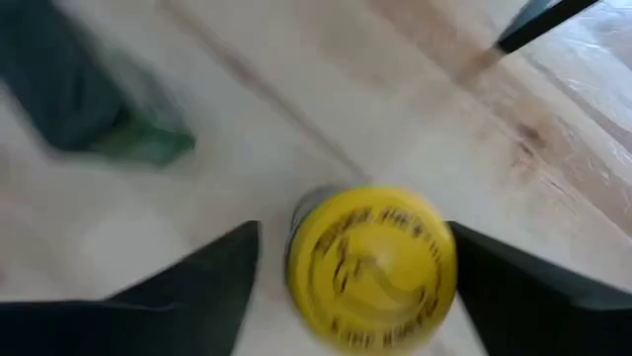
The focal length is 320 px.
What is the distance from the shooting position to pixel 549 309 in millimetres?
62

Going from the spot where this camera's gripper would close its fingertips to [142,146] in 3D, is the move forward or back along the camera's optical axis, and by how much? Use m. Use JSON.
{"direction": "forward", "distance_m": 0.033}

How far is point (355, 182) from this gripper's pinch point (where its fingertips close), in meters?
0.09

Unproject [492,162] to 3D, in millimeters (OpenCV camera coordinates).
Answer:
(109, -11, 205)

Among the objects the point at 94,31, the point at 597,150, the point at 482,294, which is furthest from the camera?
the point at 597,150

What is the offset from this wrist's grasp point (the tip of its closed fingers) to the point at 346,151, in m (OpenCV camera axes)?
(0.004, -0.036, 0.088)

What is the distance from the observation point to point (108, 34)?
18.6 cm

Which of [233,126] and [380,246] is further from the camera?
[233,126]

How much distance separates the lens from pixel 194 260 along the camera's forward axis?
7.4 cm

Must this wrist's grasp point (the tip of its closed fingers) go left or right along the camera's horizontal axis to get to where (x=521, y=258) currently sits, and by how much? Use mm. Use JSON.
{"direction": "right", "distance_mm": 37}

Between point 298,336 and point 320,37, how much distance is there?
0.18 m

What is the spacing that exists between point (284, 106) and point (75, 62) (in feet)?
0.35

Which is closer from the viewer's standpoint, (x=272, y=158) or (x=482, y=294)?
(x=482, y=294)

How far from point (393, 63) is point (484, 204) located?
0.349 ft

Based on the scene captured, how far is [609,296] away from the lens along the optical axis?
0.193 feet

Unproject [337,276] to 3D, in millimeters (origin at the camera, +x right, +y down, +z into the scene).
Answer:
(4, 25, 84)

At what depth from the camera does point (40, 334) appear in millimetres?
35

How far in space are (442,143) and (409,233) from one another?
0.435ft

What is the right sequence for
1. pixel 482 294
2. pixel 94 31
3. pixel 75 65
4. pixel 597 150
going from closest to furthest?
pixel 482 294
pixel 75 65
pixel 94 31
pixel 597 150

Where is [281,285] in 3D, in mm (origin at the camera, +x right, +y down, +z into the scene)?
(-25, 63, 193)

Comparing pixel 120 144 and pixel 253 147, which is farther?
pixel 253 147

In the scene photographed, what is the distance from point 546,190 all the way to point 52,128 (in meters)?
0.26

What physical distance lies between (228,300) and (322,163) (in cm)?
12.5

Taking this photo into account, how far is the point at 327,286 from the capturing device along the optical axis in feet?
0.28

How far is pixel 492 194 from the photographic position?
0.20 metres

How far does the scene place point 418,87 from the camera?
0.20 m

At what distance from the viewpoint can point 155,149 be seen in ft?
0.52
